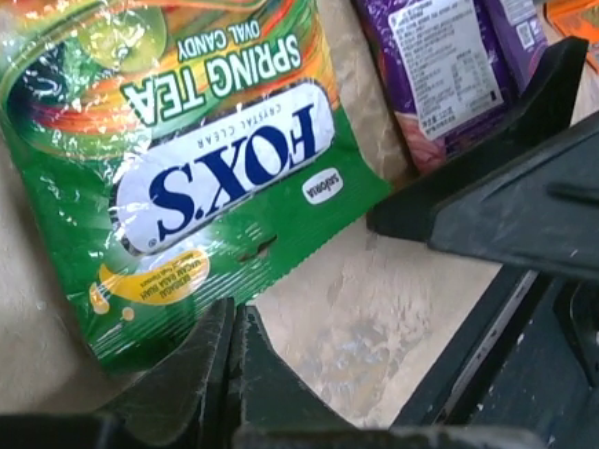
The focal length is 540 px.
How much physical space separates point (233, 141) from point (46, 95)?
5.6cm

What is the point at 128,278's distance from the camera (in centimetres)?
14.1

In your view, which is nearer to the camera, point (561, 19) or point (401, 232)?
point (401, 232)

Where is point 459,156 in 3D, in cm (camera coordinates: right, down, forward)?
(6.7, -2.9, 23.1)

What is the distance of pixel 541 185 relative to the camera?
0.15 metres

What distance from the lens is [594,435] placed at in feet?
1.18

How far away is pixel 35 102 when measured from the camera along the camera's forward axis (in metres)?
0.12

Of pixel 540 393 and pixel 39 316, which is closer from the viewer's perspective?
pixel 39 316

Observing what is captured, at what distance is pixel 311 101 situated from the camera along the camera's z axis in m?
0.19

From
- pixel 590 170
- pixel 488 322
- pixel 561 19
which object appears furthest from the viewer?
pixel 561 19

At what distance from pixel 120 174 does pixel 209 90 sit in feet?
0.12

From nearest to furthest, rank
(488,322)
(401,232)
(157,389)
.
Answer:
(157,389)
(401,232)
(488,322)

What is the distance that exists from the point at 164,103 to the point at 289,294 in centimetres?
8.9

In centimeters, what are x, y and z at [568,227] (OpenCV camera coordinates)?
(7.5, 0.1, 15.4)

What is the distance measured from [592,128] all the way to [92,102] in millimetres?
132

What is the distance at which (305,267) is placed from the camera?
0.21 meters

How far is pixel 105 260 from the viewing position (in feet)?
0.45

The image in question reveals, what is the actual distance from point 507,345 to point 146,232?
0.767ft

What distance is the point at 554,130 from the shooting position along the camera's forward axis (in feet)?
0.77

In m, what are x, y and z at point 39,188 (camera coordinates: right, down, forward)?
(-0.062, -0.009, 0.124)

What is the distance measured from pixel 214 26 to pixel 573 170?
10.8 cm

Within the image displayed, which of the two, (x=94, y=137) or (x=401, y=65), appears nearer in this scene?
(x=94, y=137)

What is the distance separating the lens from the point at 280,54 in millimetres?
175
